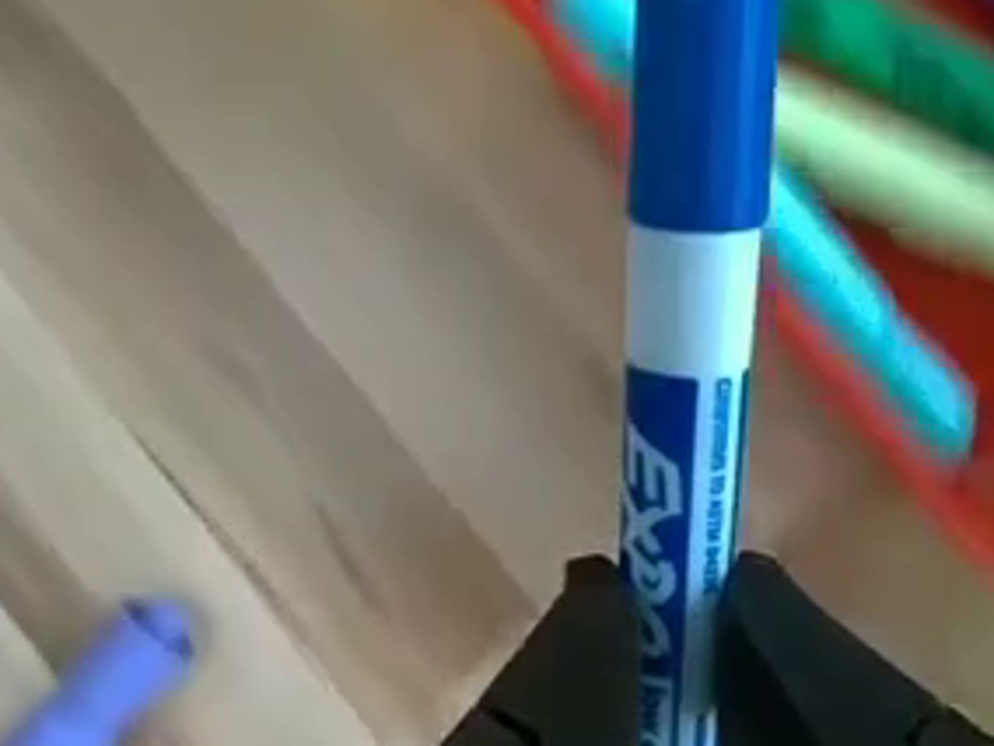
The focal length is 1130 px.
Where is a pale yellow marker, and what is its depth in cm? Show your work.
Location: (967, 211)
Edges: (923, 251), (972, 154)
Apparent span = √((972 − 923)² + (251 − 154)²) = 109 px
True span ≈ 2.1 cm
Depth = focal length × true span / apparent span = 1130 × 2.1 / 109 = 21.8 cm
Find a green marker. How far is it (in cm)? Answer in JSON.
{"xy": [852, 26], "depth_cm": 22.6}
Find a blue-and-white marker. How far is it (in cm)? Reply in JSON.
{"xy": [680, 82], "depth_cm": 8.5}
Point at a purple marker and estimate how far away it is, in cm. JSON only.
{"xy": [138, 656], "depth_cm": 22.4}
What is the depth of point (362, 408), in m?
0.241
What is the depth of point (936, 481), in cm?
18.6
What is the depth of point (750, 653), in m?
0.083
